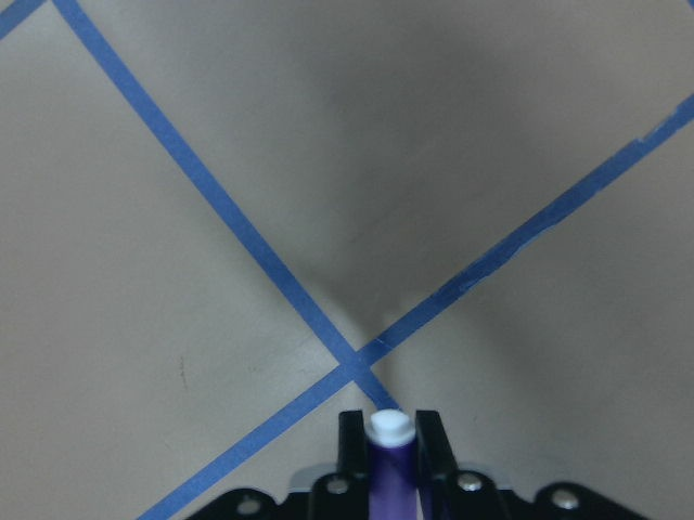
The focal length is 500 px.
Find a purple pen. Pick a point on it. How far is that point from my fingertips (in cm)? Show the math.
Where the fingertips would meet: pixel (389, 442), depth ~ 16.0 cm
Purple pen: pixel (392, 428), depth ~ 14.3 cm
Forward = object depth - fingertip depth = 14.3 - 16.0 = -1.7 cm
Right of the fingertips ~ -0.1 cm
Down from the fingertips ~ -1.0 cm
Total distance = sqrt(forward**2 + right**2 + down**2) = sqrt((-1.7)**2 + (-0.1)**2 + (-1.0)**2) = 2.0 cm
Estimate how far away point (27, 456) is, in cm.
25.8
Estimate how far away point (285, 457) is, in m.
0.254
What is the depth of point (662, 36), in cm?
23.8
